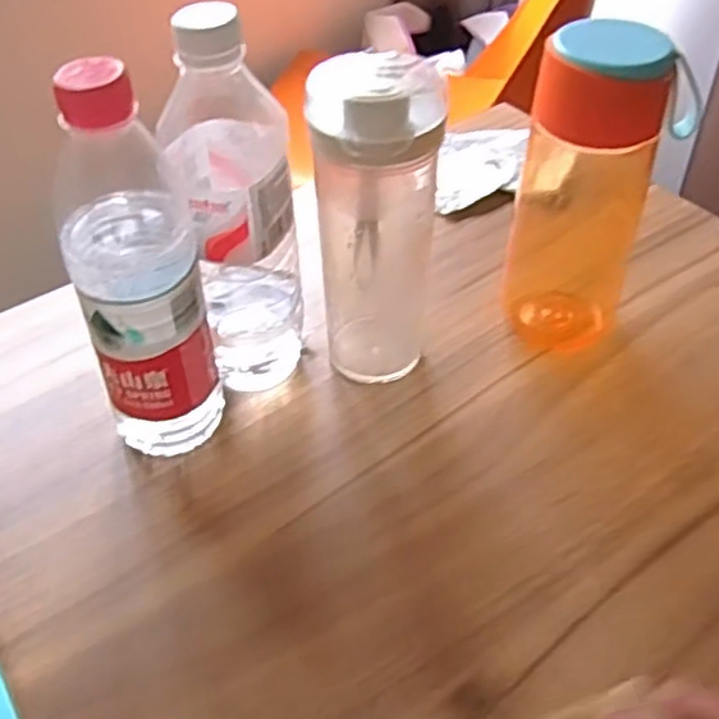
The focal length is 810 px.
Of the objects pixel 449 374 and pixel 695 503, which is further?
pixel 449 374

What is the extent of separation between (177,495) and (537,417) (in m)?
0.21

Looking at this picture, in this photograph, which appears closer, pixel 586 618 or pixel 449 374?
pixel 586 618

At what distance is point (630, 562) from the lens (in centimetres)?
42.5

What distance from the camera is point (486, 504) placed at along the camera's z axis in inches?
17.48

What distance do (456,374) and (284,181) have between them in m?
0.17

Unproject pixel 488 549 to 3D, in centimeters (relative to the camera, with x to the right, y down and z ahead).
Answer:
(6.3, 9.4, 42.6)

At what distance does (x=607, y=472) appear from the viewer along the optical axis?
46.0 centimetres

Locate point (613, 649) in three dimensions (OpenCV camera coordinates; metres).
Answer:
(0.113, 0.129, 0.394)

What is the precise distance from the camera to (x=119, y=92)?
0.33 metres

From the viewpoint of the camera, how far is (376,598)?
16.01 inches

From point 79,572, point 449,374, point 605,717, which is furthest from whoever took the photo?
point 449,374

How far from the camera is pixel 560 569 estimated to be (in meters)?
0.42

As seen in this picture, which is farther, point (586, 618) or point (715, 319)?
point (715, 319)

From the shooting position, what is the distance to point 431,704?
374mm

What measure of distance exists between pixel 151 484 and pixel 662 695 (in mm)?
265

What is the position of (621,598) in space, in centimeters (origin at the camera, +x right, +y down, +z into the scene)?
(12.3, 11.2, 41.2)

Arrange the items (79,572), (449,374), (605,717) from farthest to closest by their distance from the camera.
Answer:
1. (449,374)
2. (79,572)
3. (605,717)

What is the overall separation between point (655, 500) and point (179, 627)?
0.25 metres

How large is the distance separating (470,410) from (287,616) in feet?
0.53

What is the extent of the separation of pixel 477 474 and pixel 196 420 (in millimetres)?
161

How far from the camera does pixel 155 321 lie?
0.38 m

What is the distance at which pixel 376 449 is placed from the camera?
465 millimetres
